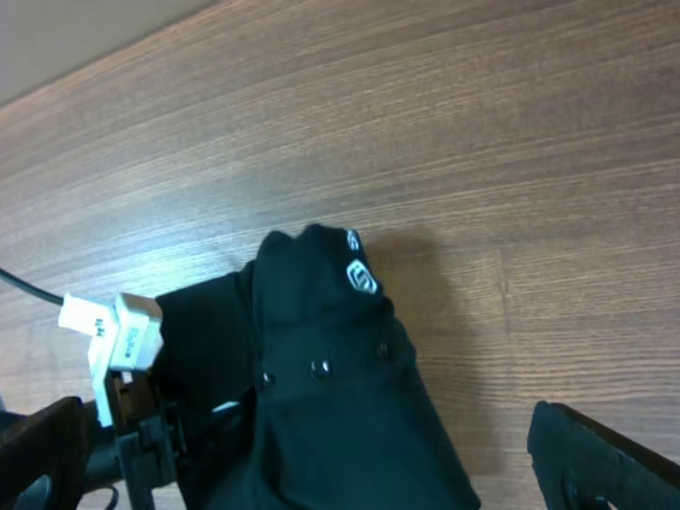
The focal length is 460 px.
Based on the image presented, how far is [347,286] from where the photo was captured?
252 millimetres

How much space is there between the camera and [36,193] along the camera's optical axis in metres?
0.501

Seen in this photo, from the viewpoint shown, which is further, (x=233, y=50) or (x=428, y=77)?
(x=233, y=50)

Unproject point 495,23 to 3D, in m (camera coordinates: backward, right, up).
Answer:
(-0.339, 0.113, 0.170)

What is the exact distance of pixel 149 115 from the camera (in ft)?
1.482

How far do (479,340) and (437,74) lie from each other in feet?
0.651

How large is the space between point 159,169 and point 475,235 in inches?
11.83

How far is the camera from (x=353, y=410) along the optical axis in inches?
9.18

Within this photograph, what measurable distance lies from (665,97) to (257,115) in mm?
299

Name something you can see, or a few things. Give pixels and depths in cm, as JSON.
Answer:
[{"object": "clothes", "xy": [337, 383], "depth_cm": 23.7}]

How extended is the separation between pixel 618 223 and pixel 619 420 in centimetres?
11.9

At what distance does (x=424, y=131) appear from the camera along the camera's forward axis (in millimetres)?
347

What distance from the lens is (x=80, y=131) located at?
487 mm

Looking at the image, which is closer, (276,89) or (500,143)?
(500,143)

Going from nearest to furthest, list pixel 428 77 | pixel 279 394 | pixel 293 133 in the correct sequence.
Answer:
pixel 279 394 → pixel 428 77 → pixel 293 133

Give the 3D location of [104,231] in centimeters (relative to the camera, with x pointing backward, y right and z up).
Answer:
(-45.3, -23.9, 2.4)

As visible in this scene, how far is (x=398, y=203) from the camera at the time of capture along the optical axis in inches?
13.64

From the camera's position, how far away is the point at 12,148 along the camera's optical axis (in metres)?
0.528
